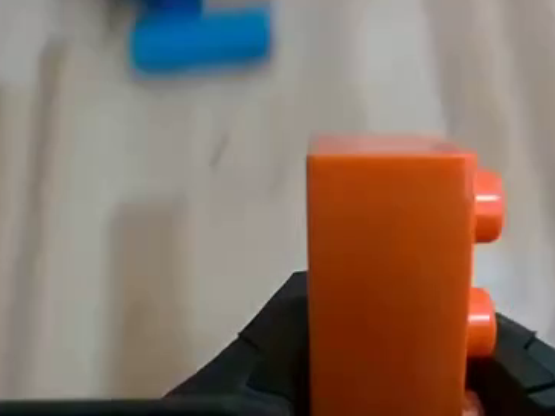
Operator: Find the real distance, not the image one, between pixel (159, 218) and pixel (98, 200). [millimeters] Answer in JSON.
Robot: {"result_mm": 34}
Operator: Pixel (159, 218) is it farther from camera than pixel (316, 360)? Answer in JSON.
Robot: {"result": true}
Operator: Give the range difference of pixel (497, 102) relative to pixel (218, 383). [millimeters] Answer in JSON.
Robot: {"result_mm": 195}
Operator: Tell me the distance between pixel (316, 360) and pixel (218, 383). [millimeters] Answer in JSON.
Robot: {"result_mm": 14}
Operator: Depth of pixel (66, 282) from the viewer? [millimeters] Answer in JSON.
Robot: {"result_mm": 251}
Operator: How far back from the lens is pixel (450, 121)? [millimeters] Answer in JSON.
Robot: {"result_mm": 256}
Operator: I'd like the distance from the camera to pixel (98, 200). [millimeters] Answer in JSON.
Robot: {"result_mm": 262}
